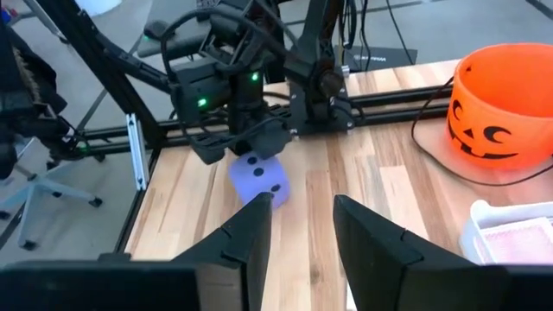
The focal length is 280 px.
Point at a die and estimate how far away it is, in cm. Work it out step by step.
Pixel: (257, 178)
Endpoints: (236, 192), (284, 169)
Apparent size = sqrt((284 - 236)^2 + (192 - 169)^2) = 53 px
True size: about 8.9 cm
Depth = focal length * true size / apparent size = 280 * 8.9 / 53 = 47.0 cm
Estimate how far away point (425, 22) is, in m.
2.408
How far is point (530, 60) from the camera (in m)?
0.429
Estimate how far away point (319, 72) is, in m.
0.468
